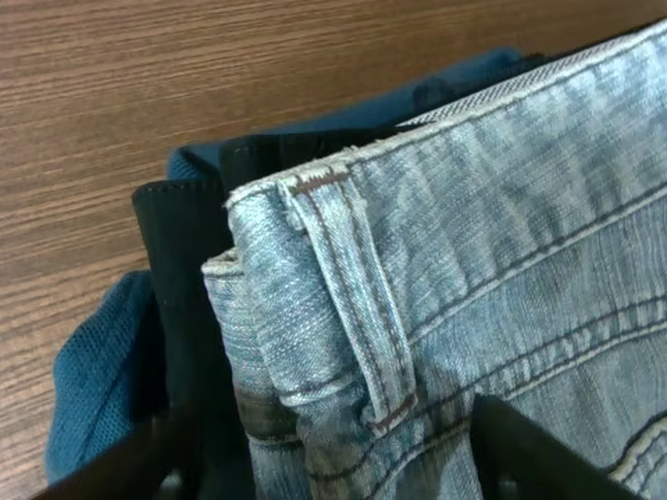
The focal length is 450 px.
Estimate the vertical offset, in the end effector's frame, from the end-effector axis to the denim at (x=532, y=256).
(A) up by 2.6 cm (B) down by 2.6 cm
(A)
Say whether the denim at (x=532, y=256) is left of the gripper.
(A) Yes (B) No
(B)
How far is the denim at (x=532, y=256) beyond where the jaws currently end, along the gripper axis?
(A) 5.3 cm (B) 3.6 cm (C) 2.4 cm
(C)
